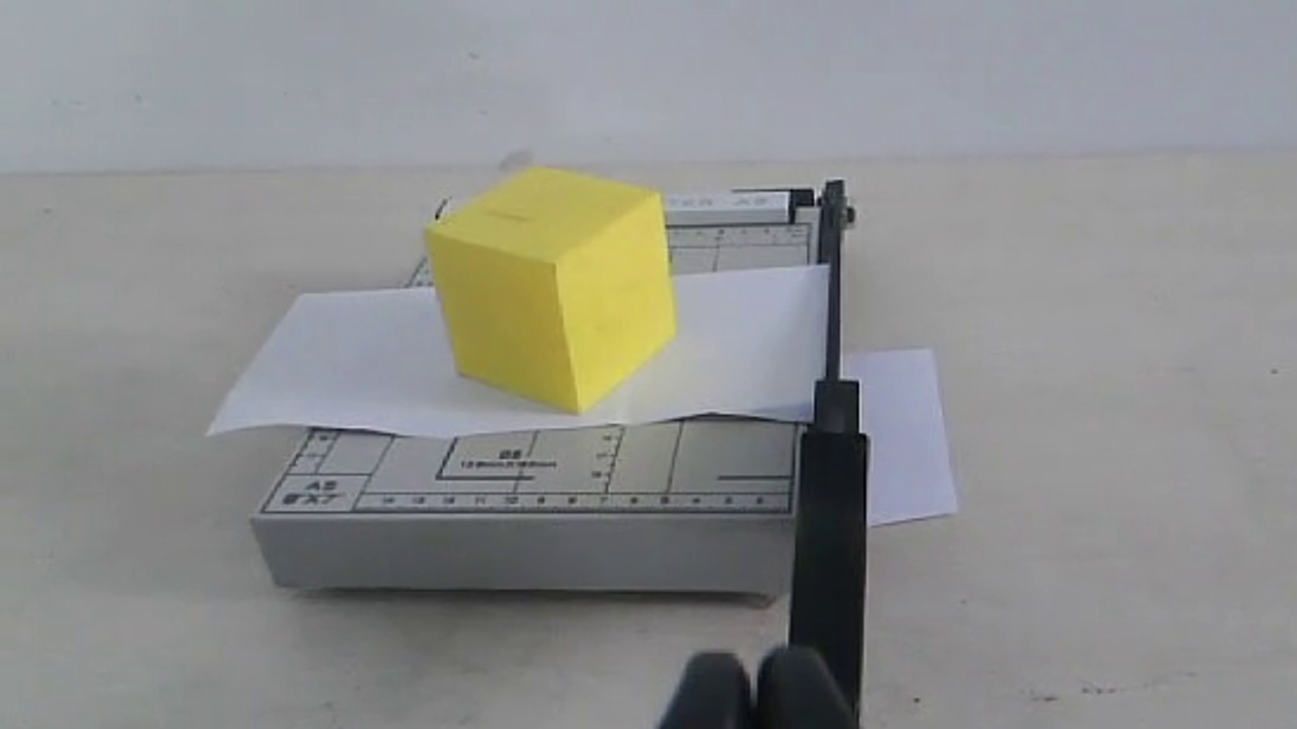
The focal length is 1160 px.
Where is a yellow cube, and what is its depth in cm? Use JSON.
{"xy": [555, 275], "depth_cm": 37.5}
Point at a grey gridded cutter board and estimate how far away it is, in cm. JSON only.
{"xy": [649, 507], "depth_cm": 36.3}
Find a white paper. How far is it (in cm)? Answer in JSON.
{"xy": [360, 363], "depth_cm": 44.4}
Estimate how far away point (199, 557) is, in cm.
41.7
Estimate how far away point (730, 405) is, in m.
0.41
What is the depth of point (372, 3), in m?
0.64
